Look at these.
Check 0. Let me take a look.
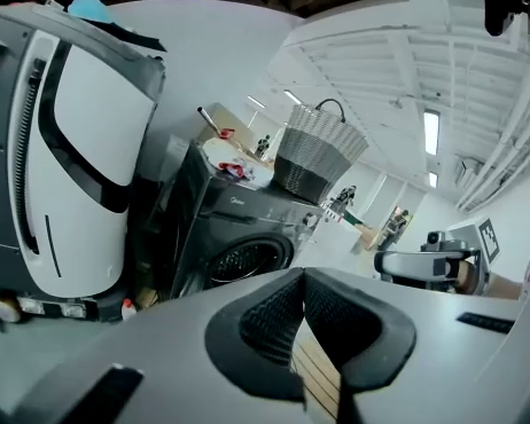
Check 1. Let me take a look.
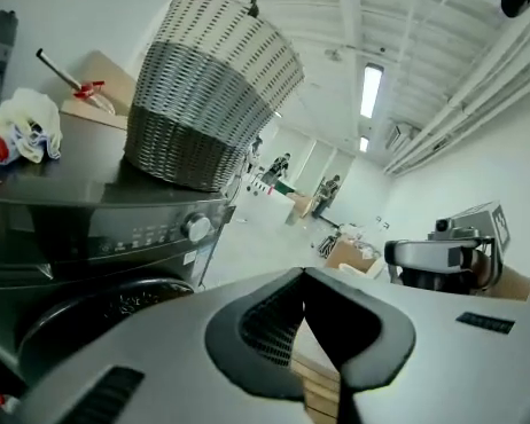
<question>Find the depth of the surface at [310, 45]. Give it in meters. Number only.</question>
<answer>1.60</answer>
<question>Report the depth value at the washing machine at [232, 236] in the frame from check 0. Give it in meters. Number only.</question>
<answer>0.61</answer>
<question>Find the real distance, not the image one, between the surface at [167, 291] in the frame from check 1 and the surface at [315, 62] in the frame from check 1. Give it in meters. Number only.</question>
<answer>2.98</answer>
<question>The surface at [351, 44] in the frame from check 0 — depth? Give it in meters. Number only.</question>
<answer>1.28</answer>
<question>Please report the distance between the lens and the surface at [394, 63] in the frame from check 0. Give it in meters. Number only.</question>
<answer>1.15</answer>
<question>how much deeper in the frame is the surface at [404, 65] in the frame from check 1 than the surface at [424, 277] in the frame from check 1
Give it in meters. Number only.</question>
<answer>0.90</answer>
